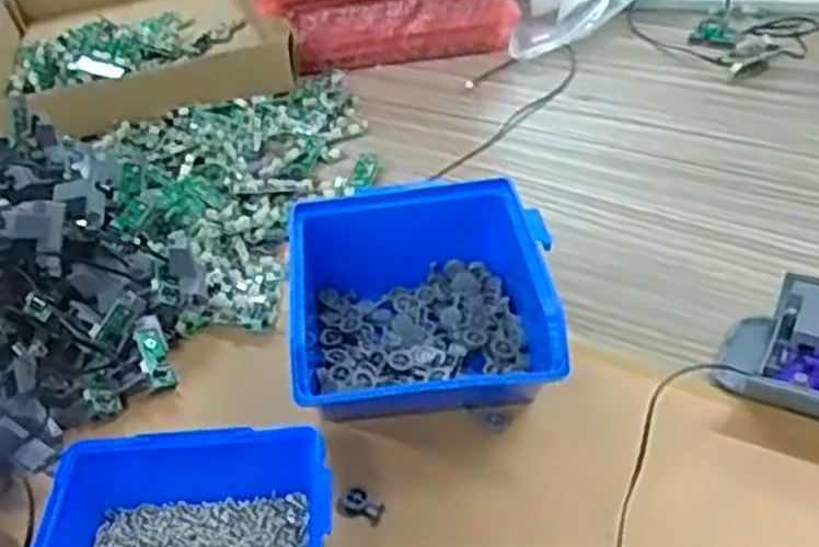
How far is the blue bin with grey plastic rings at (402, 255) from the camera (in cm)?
41.1
